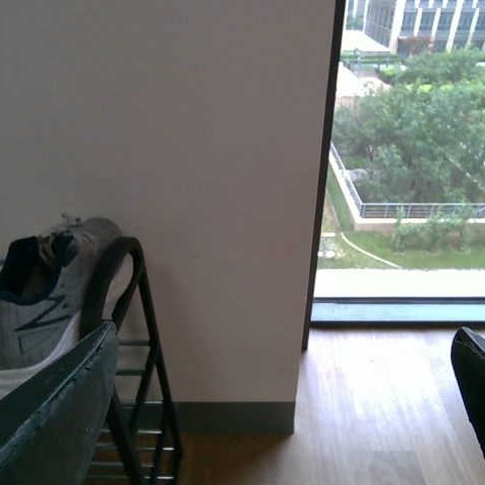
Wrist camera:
**Question:** need to line the fingers up with the sneaker, which way, left or right? Answer in JSON.
**Answer:** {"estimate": "left"}

**Question:** Along the approach axis only, how far from the fingertips to the sneaker, in millimetres? A rough figure will do. Answer in JSON.
**Answer:** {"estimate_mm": 178}

